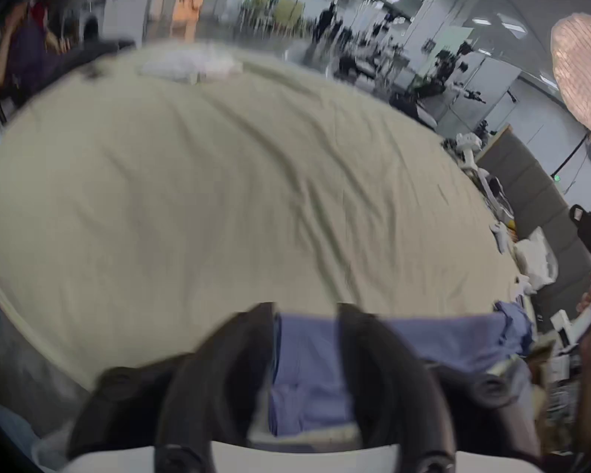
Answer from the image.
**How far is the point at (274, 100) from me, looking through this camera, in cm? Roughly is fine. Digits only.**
41

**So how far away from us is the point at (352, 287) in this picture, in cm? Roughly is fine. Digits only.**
23

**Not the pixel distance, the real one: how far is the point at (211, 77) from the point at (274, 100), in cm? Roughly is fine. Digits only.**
18

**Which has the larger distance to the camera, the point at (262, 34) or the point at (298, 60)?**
point at (262, 34)

